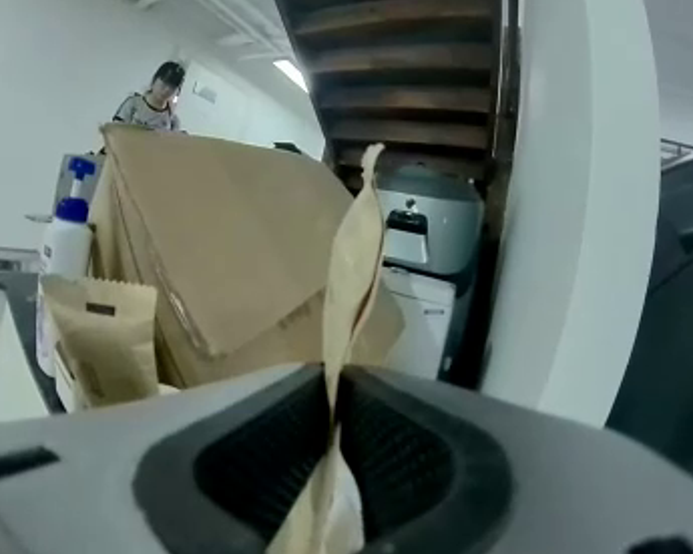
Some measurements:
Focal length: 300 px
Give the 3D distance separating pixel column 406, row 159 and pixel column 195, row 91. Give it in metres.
2.03 m
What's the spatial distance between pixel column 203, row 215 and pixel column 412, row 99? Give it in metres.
Best guess: 1.79 m.
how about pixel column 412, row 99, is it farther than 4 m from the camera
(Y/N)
N
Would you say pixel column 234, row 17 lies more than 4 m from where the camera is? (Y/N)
N
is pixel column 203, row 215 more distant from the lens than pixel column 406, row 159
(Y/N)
N
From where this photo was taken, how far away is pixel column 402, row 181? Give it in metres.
Depth: 1.16 m.
